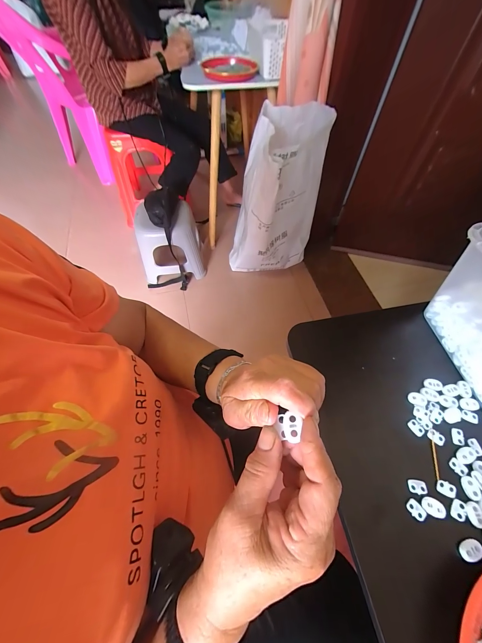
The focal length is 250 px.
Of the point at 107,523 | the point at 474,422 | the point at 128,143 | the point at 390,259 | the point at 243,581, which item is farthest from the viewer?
the point at 390,259

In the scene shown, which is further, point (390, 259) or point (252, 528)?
point (390, 259)

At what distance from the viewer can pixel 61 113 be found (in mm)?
1682

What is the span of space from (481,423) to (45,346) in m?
0.471

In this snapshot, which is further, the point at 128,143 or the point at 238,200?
the point at 238,200

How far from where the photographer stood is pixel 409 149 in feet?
3.474

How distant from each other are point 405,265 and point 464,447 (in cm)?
148.8

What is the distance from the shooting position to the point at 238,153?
2184 millimetres

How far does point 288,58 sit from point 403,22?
0.373 metres

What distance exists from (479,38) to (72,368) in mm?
1317

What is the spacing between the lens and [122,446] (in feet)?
0.680

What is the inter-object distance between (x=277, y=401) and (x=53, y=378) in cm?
16.8

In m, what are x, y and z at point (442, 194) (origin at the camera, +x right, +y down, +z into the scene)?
(0.948, -0.591, 1.145)

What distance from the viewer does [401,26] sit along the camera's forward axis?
0.818 meters

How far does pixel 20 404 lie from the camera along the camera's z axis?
17.8 centimetres

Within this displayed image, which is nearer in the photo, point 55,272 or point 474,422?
point 55,272

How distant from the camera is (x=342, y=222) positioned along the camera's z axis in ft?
4.732

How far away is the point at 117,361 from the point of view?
235 mm

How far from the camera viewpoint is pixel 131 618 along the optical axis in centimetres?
17.1

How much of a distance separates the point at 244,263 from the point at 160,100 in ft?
2.989

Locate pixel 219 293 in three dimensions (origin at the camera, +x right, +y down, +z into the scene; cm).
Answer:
(-11.0, -16.0, 146.0)

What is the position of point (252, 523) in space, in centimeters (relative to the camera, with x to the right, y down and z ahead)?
(0.8, 12.7, 15.6)

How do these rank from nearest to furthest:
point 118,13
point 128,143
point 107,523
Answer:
point 107,523, point 118,13, point 128,143
